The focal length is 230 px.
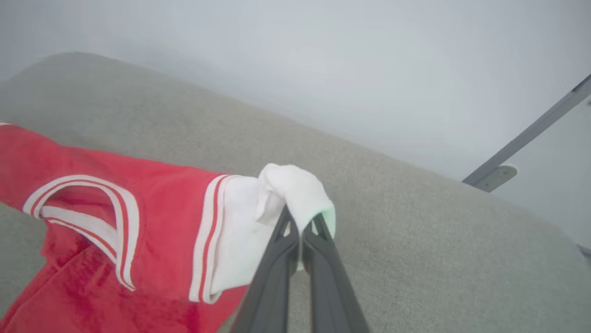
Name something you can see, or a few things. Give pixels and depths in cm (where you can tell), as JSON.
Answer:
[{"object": "garment", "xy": [116, 231]}, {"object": "grey metal bar", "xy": [527, 133], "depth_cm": 41.4}]

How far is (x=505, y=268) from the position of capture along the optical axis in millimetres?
279

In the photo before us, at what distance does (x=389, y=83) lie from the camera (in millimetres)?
416

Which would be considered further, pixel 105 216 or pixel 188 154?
pixel 188 154

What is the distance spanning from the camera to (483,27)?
0.30 meters

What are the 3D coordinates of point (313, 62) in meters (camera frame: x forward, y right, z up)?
(0.442, 0.036, 0.201)

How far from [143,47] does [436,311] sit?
2.669 feet

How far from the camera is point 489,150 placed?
1.452 ft

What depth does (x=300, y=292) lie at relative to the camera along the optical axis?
0.763 ft

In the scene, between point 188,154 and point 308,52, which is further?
point 308,52

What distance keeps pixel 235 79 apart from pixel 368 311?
532 mm

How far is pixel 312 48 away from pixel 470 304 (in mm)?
444

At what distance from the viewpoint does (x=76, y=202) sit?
208 millimetres

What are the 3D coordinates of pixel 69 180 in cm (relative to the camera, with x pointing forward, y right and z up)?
(20.4, -21.0, -1.3)

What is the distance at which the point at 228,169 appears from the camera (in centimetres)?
32.1

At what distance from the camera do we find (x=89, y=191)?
0.679 feet

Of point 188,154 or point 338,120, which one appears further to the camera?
point 338,120

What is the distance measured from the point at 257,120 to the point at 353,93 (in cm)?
20.8
